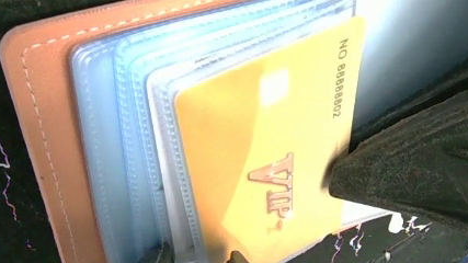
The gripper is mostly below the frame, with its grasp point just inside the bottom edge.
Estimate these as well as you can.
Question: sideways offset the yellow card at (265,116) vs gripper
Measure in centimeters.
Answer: It comes to 2.0 centimeters right.

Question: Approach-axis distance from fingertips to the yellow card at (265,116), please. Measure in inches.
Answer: Looks like 0.6 inches.

